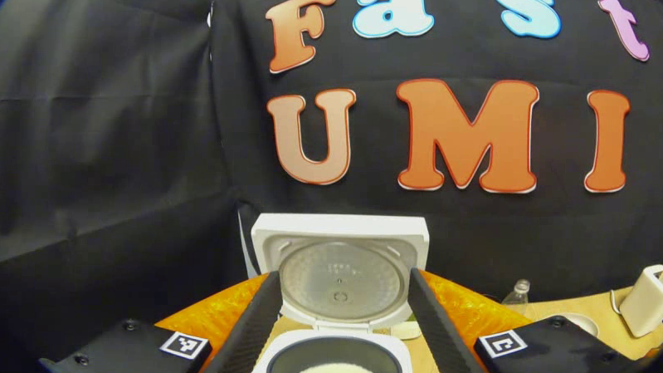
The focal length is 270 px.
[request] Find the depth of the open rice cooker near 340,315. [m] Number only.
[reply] 0.413
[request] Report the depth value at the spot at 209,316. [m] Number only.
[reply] 0.096
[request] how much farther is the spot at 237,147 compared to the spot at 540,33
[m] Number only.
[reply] 0.600
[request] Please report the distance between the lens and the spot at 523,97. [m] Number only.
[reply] 0.475
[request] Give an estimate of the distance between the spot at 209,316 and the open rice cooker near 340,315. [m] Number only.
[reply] 0.376
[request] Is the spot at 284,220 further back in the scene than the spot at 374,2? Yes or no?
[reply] no
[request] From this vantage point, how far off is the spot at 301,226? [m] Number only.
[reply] 0.334
